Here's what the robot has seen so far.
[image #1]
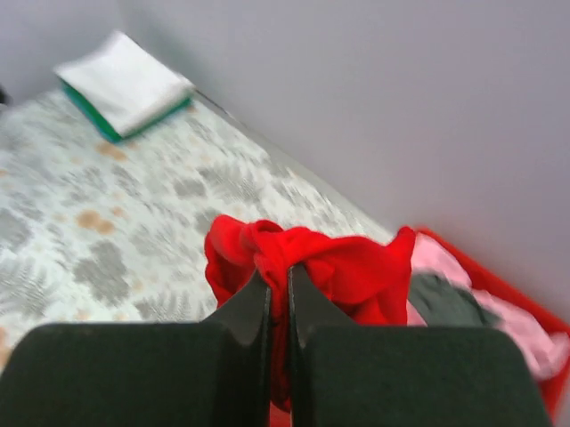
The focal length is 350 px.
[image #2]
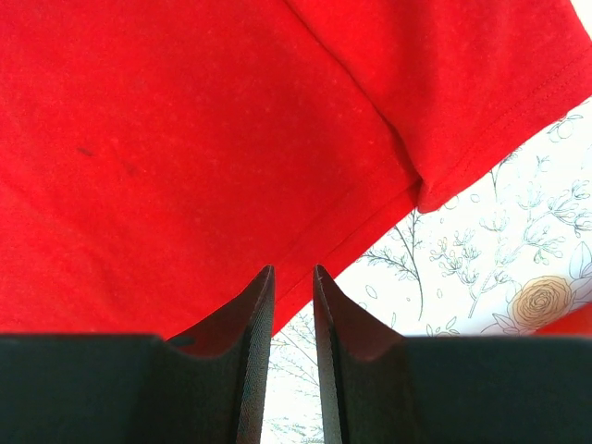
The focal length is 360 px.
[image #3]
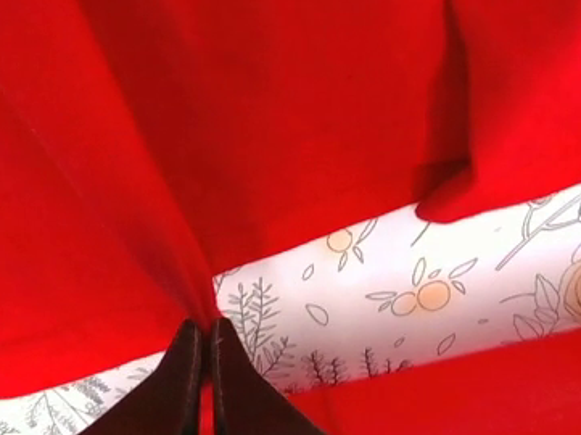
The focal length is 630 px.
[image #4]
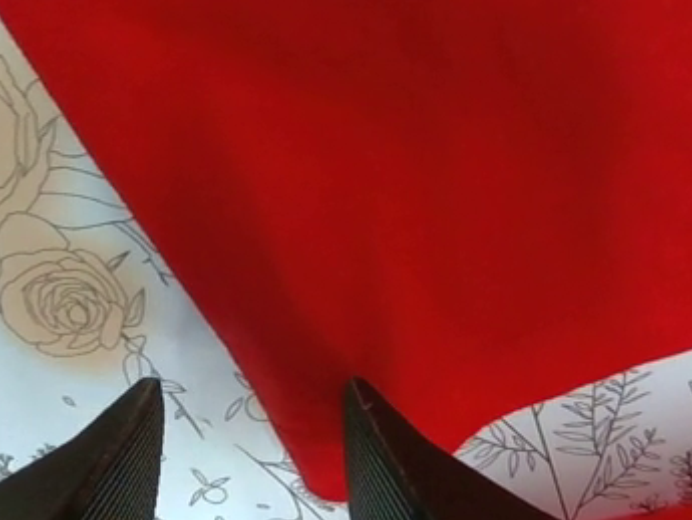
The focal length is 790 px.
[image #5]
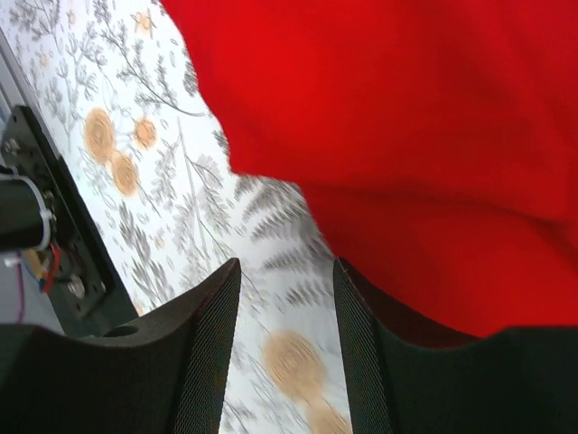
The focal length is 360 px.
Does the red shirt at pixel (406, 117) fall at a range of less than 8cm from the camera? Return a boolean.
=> false
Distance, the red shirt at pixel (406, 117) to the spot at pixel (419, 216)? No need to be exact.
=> 4cm
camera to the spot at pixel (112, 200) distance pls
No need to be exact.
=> 27cm
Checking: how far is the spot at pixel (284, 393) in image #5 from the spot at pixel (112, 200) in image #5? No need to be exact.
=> 19cm
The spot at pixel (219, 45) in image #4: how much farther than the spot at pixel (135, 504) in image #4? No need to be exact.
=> 2cm
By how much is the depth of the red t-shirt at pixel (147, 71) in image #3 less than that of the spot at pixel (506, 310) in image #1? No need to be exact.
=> 41cm
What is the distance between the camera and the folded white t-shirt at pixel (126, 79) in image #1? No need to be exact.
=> 78cm
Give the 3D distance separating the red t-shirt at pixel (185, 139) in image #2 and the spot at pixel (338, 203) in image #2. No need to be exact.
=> 9cm
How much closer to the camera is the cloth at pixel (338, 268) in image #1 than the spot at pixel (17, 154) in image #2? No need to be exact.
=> 5cm
